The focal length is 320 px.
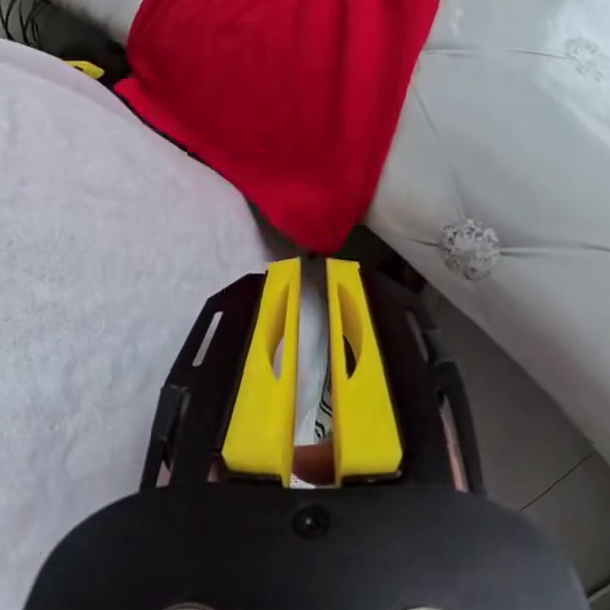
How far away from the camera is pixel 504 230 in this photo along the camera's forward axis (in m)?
0.134

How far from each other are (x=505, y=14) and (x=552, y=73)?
0.048 metres

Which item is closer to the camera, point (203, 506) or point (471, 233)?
point (203, 506)

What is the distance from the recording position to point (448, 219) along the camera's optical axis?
0.150 meters

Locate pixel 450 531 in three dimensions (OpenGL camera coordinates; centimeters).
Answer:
(2.5, -3.9, -4.5)

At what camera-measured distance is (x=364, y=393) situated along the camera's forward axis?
2.91 inches

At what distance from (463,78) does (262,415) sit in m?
0.179

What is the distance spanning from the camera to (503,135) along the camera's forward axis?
12.6 cm

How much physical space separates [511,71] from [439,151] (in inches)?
2.47

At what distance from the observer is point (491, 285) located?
14.5 cm

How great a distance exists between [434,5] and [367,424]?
0.216 metres

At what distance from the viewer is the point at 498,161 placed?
5.09 inches

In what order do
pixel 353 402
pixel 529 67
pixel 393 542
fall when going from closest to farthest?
1. pixel 393 542
2. pixel 353 402
3. pixel 529 67

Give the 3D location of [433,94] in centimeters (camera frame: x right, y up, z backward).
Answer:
(6.9, 10.9, -13.8)

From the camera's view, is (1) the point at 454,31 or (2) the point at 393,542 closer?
(2) the point at 393,542

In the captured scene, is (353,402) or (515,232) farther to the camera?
(515,232)

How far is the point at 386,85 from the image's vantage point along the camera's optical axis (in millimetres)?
150

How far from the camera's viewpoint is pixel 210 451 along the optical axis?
63 millimetres

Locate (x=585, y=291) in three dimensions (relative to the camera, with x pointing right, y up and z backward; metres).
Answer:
(0.131, 0.003, -0.116)

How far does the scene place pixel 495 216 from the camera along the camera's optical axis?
13.5 centimetres

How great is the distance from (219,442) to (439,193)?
150 mm

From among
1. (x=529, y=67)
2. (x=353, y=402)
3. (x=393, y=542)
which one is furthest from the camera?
(x=529, y=67)

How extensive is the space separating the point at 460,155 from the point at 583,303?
9.4 cm
